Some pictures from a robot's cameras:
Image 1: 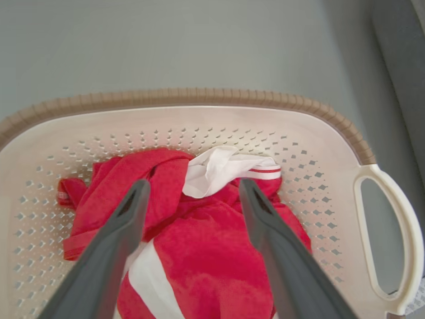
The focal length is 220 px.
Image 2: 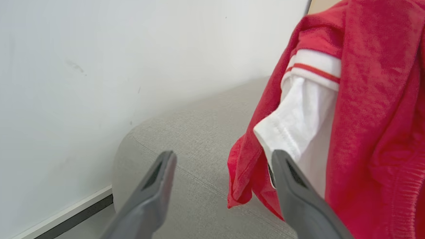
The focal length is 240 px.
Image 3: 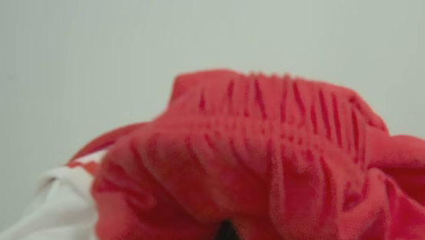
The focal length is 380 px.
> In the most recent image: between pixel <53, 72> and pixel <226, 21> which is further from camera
pixel <226, 21>
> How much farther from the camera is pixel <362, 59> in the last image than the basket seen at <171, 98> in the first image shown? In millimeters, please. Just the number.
522
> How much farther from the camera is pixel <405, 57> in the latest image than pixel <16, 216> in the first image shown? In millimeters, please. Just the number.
575
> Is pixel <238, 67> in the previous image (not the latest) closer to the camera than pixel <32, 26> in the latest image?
no
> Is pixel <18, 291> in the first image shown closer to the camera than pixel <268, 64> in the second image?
yes
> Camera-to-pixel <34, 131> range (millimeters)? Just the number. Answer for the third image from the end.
144
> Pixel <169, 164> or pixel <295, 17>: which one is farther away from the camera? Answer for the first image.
pixel <295, 17>
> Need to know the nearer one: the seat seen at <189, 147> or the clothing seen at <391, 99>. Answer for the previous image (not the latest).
clothing
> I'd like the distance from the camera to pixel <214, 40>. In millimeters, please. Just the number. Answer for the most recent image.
574
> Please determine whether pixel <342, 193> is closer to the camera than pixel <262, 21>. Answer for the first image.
yes
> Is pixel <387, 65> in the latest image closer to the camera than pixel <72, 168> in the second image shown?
no
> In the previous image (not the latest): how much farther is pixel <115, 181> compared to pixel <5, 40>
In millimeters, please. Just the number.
135
